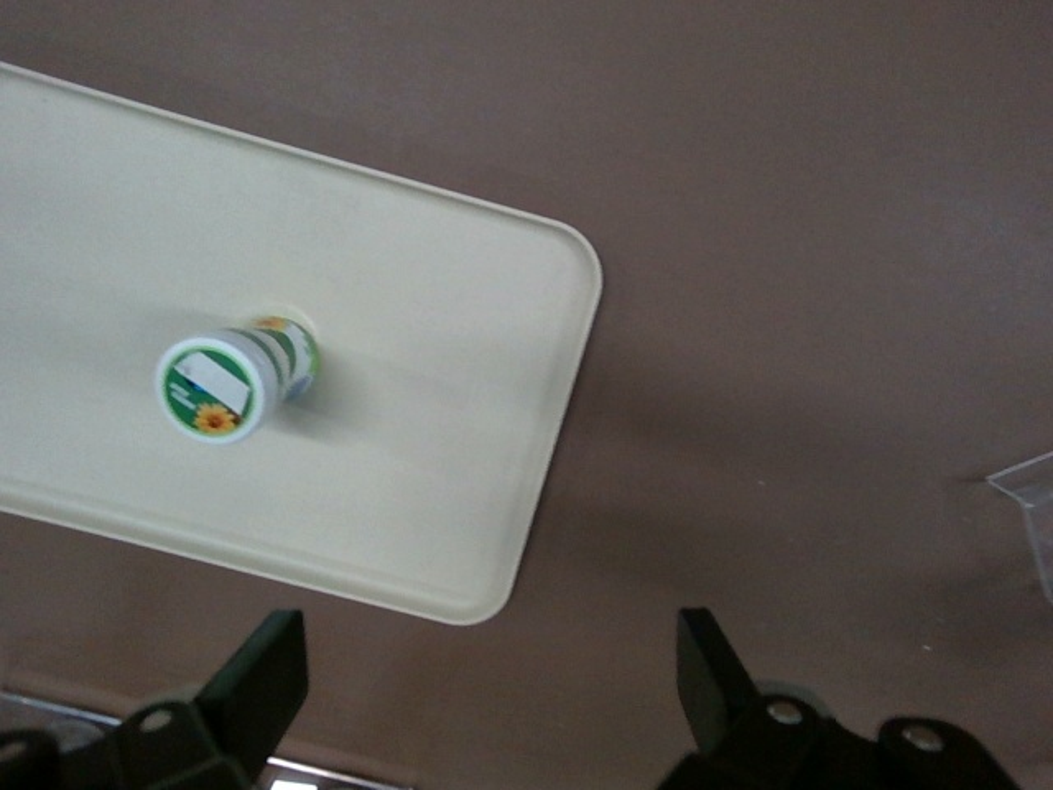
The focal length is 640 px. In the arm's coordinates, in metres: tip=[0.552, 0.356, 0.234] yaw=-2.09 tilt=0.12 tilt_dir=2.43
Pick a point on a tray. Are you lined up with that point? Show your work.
Tray: at (155, 226)
Where the gripper would land: (528, 386)
Offset right in the image: about -0.215 m
Offset up in the image: about 0.102 m
Image right, in the arm's axes = (cos(yaw), sin(yaw)) = (cos(-2.09), sin(-2.09)) = (-0.496, -0.868)
Image up, in the arm's axes = (-sin(yaw), cos(yaw)) = (0.868, -0.496)
Move = offset right * image right + offset up * image up = -0.215 * (-0.496, -0.868) + 0.102 * (0.868, -0.496) = (0.195, 0.136) m
New position = tip + move = (0.552, 0.356) + (0.195, 0.136) = (0.747, 0.492) m
Length of the move = sqrt(0.195^2 + 0.136^2) = 0.238 m
Lined up (within 0.02 m)? 0.238 >= 0.02, so no
